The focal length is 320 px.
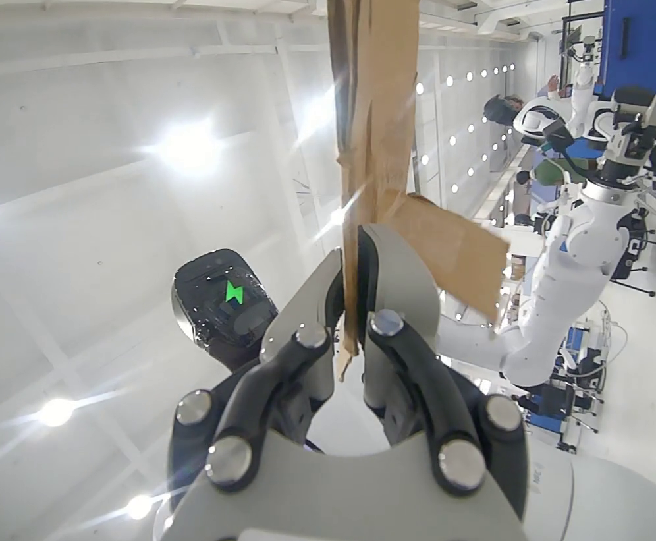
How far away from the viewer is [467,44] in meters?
6.327

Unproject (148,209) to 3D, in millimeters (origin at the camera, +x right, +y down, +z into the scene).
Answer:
(-2104, -725, 3744)

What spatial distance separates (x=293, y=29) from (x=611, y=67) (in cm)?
453.5

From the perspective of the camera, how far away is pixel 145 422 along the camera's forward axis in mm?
4108

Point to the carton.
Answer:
(371, 79)

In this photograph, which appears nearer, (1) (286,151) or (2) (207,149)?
(2) (207,149)

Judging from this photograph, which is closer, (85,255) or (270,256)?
(85,255)

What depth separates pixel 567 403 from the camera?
4062mm

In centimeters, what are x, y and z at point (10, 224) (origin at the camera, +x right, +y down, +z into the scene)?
(-297.1, -41.7, 285.1)

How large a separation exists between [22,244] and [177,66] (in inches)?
98.34

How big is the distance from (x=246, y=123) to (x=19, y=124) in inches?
96.96

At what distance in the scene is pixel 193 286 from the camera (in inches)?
22.69

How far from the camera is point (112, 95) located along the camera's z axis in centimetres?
312.8

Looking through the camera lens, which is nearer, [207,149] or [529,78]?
[207,149]

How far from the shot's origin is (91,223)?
3.365 meters

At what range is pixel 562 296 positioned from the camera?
53.8 centimetres

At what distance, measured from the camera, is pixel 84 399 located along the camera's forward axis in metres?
3.591

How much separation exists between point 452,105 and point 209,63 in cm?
532.7
